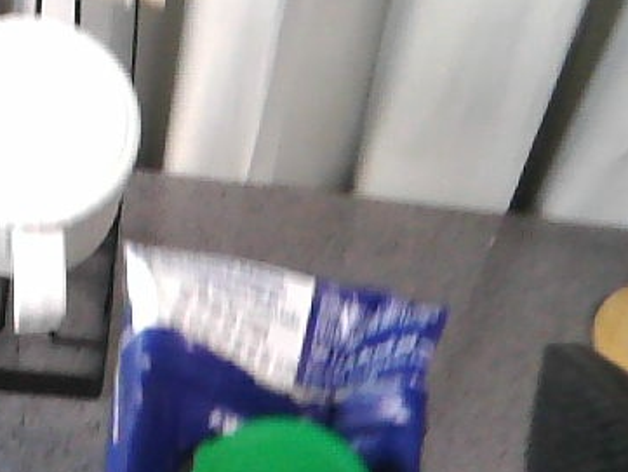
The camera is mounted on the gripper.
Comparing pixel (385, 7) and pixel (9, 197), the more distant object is pixel (385, 7).
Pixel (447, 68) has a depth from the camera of 545 millimetres.
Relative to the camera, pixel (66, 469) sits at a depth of 371 millimetres.
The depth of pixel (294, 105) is 542 millimetres.
